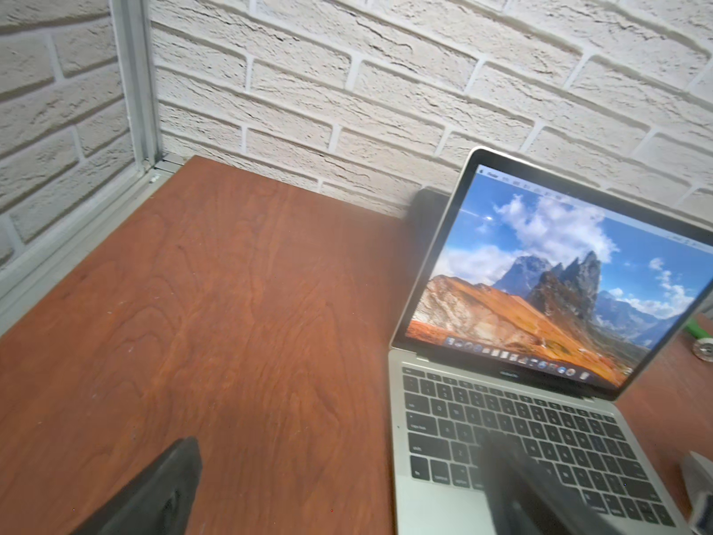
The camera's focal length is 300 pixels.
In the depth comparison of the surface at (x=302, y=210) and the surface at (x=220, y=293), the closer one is the surface at (x=220, y=293).
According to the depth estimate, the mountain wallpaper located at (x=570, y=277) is 31.8 cm from the camera.
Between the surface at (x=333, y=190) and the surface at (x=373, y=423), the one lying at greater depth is the surface at (x=333, y=190).
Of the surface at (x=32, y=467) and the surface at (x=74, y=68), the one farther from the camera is the surface at (x=74, y=68).
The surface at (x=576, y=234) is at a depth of 30.0 cm.
